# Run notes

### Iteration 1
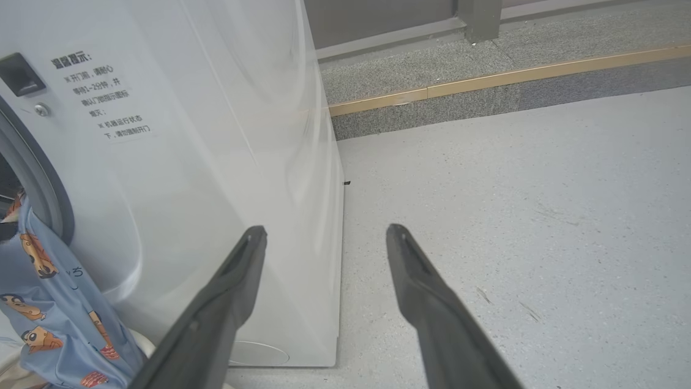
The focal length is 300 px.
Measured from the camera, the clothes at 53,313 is 28.2 centimeters away.
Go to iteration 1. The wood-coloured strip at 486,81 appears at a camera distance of 84.2 centimeters.
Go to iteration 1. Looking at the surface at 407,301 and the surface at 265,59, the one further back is the surface at 265,59.

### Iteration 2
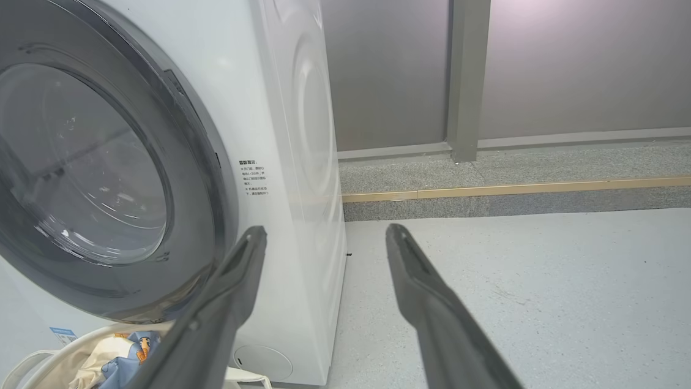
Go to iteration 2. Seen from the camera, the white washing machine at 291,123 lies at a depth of 42.7 centimeters.
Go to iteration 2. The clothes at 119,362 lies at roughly 43.0 centimeters from the camera.
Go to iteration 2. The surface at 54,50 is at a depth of 33.3 centimeters.
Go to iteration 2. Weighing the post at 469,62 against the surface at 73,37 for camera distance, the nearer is the surface at 73,37.
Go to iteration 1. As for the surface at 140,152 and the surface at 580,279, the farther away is the surface at 580,279.
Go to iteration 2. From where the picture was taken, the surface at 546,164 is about 120.2 centimeters away.
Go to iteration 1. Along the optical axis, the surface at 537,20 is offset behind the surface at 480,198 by 33.7 centimeters.
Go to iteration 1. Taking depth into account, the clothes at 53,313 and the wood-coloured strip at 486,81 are 98.3 centimeters apart.
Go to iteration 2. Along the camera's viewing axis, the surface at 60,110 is 39.9 centimeters out.
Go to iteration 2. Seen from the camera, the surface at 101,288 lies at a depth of 46.8 centimeters.
